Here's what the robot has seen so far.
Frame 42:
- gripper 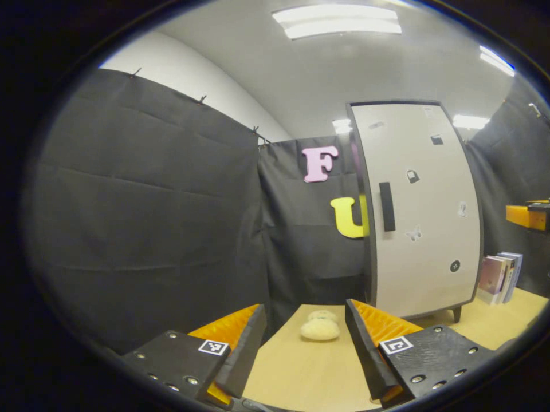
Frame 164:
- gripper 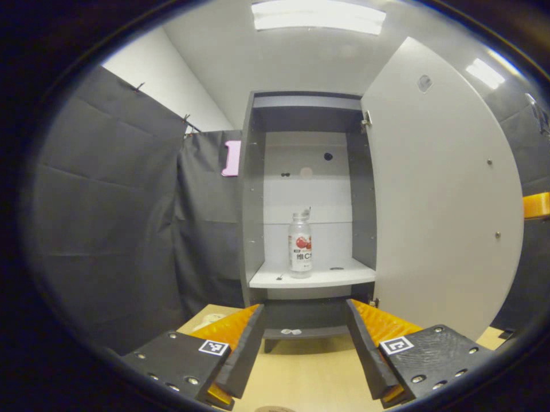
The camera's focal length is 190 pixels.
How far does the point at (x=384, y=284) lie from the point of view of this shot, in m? 0.383 m.
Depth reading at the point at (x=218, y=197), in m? 1.226 m.
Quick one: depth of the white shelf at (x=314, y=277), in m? 0.517 m.
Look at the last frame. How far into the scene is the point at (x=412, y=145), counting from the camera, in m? 0.277 m.
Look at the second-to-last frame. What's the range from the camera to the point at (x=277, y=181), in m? 1.074 m.
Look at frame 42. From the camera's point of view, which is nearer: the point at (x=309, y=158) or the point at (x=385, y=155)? The point at (x=385, y=155).
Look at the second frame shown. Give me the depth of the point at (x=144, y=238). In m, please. 0.874 m.
